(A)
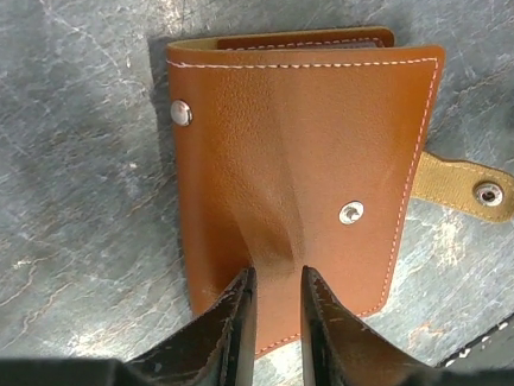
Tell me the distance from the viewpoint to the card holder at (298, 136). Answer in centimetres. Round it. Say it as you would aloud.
Thirteen centimetres
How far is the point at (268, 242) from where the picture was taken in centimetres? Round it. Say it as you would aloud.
Fourteen centimetres
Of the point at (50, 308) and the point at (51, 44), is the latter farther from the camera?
No
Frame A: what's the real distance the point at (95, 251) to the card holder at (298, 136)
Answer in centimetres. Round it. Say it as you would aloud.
Seven centimetres
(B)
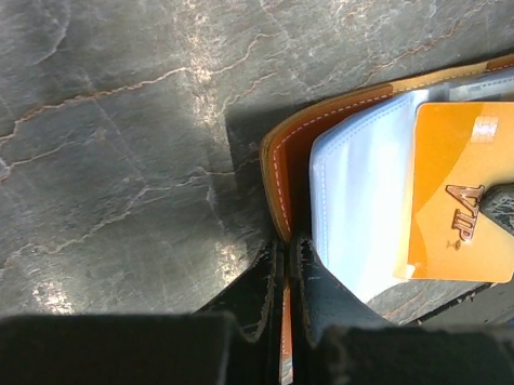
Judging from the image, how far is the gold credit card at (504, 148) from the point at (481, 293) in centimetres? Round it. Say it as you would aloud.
Fourteen centimetres
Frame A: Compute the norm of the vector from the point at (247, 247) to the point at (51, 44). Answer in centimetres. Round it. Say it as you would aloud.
Seven centimetres
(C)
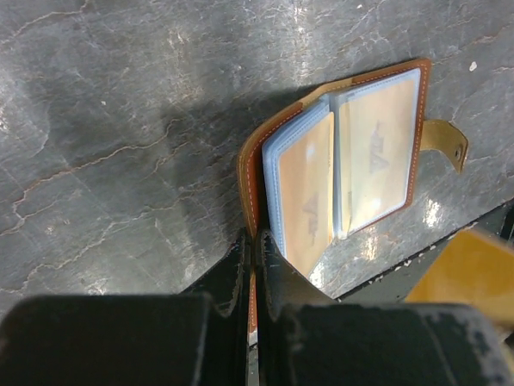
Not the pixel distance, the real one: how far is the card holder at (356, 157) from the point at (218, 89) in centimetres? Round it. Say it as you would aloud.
Nine centimetres
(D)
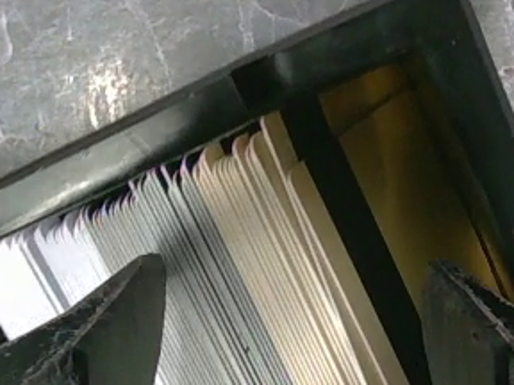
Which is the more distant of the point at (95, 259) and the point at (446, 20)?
The point at (95, 259)
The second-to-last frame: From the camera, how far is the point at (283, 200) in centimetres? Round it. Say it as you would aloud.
Fourteen centimetres
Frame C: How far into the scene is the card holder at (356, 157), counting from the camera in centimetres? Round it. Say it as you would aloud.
Nineteen centimetres
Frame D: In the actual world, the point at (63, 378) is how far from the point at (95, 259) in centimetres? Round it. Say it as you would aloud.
Seven centimetres
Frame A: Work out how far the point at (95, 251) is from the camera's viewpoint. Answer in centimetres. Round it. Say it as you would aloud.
Fourteen centimetres
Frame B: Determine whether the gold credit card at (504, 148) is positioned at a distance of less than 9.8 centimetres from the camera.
No
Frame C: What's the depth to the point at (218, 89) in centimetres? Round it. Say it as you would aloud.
Fifteen centimetres
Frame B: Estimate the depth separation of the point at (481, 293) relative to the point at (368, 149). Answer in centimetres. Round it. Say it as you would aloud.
Twelve centimetres
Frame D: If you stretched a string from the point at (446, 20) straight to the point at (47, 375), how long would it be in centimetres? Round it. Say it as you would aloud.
Eight centimetres
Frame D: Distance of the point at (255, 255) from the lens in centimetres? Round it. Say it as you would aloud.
Fifteen centimetres
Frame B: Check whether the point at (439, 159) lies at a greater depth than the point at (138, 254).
Yes
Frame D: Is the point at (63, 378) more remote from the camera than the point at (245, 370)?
No
